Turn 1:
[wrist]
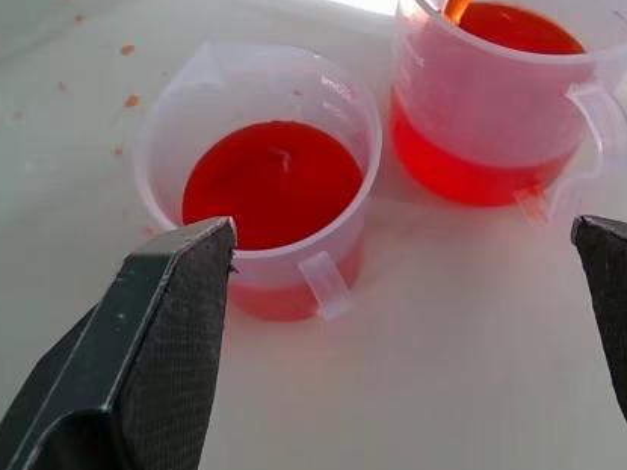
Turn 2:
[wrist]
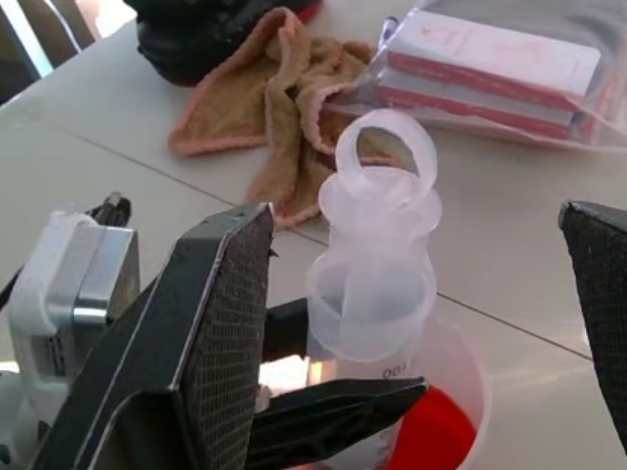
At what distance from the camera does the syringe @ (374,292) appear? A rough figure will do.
18 cm
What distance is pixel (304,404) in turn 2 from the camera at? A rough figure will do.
19 cm
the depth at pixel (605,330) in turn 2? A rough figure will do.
8 cm
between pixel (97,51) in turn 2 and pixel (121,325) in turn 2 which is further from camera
Pixel (97,51) in turn 2
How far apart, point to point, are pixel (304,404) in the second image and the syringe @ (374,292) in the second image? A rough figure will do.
4 cm
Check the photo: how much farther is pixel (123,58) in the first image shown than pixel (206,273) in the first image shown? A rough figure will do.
22 cm
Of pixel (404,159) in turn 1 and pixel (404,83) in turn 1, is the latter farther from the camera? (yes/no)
No
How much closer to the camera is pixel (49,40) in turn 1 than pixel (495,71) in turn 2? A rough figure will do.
14 cm
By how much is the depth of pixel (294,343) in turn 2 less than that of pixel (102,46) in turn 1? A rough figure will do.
8 cm
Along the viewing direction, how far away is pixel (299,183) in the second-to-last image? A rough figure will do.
22 cm
